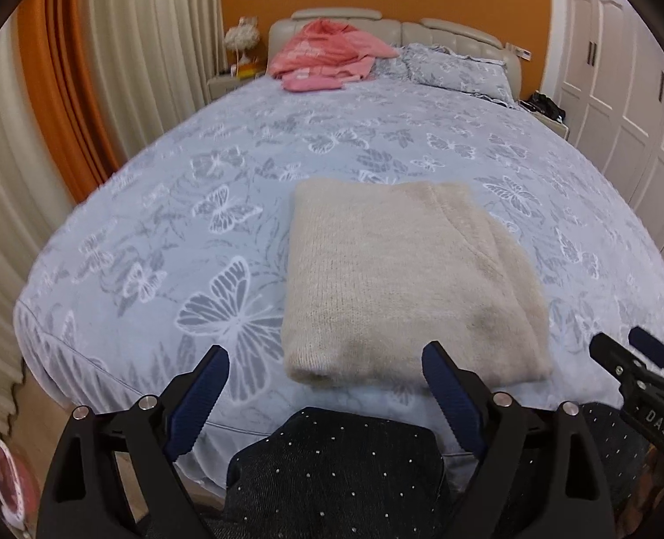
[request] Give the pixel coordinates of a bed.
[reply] 369,134
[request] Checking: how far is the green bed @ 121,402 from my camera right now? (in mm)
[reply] Green bed not found.
